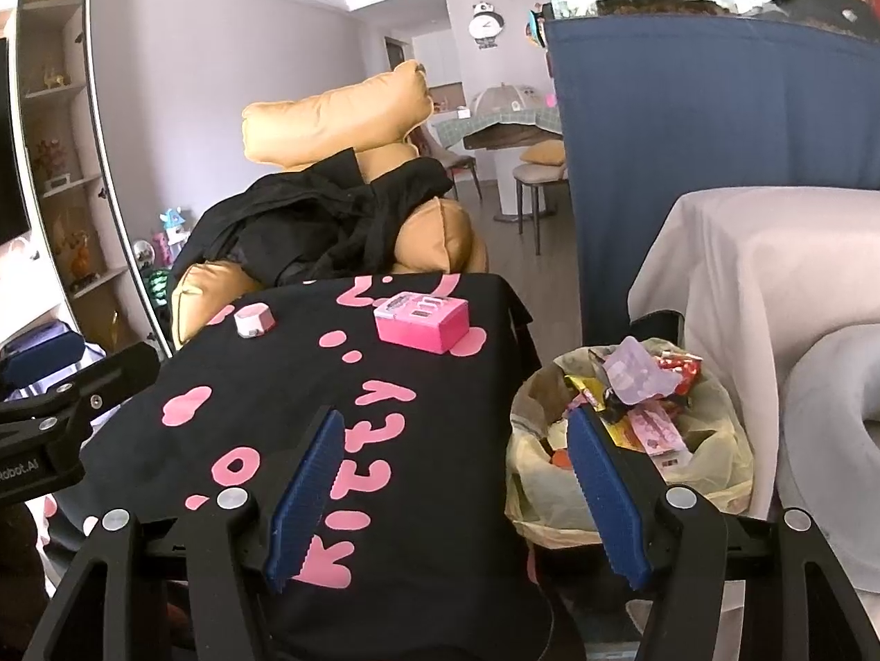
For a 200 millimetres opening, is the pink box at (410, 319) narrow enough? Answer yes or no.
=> yes
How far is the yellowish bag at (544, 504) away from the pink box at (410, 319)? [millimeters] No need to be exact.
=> Estimated: 295 millimetres.
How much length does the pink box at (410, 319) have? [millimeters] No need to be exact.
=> Around 127 millimetres long.
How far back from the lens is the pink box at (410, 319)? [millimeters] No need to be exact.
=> Looks like 540 millimetres.
